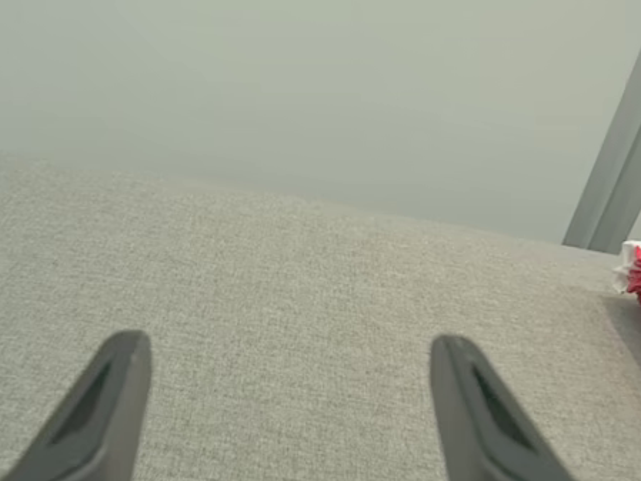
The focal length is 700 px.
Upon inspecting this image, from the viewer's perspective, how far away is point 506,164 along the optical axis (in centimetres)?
78.8

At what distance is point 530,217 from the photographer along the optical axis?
813 millimetres

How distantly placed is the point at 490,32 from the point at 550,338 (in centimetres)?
45.3

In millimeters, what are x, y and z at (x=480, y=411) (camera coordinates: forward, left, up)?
(89, -21, -22)

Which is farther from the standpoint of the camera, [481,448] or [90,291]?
[90,291]

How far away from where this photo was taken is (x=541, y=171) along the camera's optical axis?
790mm

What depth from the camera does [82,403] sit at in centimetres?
8.3

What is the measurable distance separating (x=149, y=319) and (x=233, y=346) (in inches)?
1.65

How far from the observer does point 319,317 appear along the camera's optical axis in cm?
33.8

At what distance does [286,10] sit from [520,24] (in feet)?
0.761

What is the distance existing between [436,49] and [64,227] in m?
0.478

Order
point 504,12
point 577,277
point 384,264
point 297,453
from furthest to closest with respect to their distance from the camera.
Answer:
1. point 504,12
2. point 577,277
3. point 384,264
4. point 297,453

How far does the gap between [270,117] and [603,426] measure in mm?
546

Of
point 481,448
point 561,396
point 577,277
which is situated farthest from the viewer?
point 577,277

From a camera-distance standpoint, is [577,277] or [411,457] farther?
[577,277]

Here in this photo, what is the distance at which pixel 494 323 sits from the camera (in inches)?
14.32

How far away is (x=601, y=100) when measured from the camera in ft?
2.483

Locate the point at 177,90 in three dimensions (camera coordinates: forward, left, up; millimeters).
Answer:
(763, 154, 163)

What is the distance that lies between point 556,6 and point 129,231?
52.1 cm

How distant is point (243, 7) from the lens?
72.6cm

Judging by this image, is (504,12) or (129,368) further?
(504,12)

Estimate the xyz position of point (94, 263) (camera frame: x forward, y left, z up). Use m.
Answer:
(0.350, 0.115, -0.011)

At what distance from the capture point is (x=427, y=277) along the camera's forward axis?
40.0 cm
